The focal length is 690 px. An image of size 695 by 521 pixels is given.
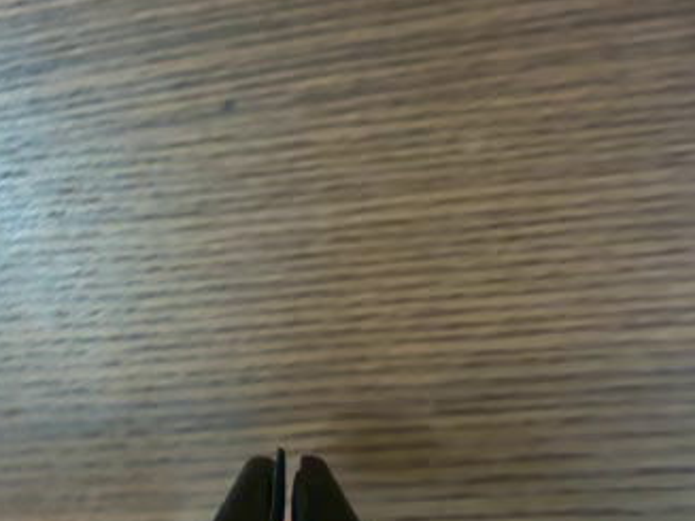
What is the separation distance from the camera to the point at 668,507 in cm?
10.7

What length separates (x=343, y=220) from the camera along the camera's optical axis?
0.11m

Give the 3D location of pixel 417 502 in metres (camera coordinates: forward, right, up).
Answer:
(0.110, 0.011, -0.038)

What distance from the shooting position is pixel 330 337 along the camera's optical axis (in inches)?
4.29

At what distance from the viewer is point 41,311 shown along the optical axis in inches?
4.43

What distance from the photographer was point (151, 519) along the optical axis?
114mm

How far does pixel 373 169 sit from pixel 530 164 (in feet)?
0.08

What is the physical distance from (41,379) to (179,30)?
0.206 feet

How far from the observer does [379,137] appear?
106 millimetres

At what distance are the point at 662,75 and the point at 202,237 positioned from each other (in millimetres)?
72

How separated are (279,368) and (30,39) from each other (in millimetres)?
68

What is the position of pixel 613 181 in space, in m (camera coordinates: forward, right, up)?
(0.104, 0.038, 0.012)

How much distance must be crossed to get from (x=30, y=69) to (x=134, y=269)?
0.123ft

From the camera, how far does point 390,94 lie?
0.345 ft

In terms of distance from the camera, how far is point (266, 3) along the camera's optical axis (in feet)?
0.34

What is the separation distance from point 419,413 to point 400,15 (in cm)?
6.1

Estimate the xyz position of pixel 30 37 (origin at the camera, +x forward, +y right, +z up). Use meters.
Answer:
(0.109, -0.053, 0.037)

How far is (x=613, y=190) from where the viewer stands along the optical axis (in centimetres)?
10.4
